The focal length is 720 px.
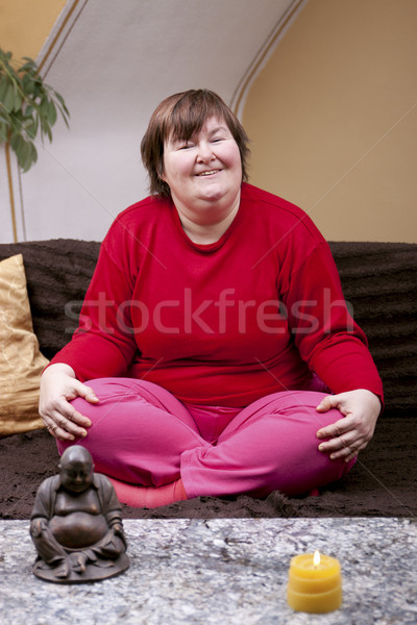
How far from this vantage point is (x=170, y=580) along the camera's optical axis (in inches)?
33.0

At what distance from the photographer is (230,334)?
56.0 inches

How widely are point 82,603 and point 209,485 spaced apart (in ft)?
1.63

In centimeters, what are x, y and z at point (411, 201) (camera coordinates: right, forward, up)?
(81, 289, 44)

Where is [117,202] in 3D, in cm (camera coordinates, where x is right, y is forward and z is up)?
(-40, 314, 48)

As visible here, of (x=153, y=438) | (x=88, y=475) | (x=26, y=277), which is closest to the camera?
(x=88, y=475)

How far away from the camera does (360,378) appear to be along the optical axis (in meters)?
1.32

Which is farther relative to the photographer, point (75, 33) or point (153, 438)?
point (75, 33)

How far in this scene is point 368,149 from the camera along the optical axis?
2967mm

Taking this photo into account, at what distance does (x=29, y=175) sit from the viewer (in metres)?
2.82

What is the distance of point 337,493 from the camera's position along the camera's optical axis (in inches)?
51.9

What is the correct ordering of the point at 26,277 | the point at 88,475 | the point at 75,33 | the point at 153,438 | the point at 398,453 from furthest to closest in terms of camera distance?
the point at 75,33 > the point at 26,277 > the point at 398,453 > the point at 153,438 > the point at 88,475

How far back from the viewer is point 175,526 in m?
1.01

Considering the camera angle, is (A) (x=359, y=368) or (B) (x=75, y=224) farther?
(B) (x=75, y=224)

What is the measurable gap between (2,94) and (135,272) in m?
1.36

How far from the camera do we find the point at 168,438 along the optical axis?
132cm

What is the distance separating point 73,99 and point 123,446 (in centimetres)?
191

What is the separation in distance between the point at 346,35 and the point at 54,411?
231 cm

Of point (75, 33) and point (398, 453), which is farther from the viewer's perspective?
point (75, 33)

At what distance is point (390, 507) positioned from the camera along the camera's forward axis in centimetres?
117

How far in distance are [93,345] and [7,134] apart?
1.47 metres

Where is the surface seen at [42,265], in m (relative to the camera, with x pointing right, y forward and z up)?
(-0.43, 1.89, 0.12)

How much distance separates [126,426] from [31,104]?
1.68 m
